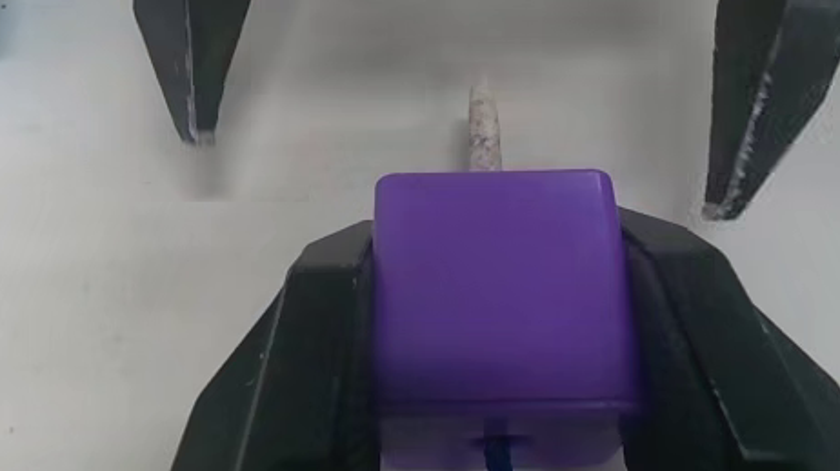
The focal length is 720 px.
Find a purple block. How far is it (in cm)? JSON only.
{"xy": [506, 310], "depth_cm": 7.6}
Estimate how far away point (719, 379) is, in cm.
6.1
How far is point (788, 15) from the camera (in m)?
0.085
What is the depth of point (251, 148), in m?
0.119
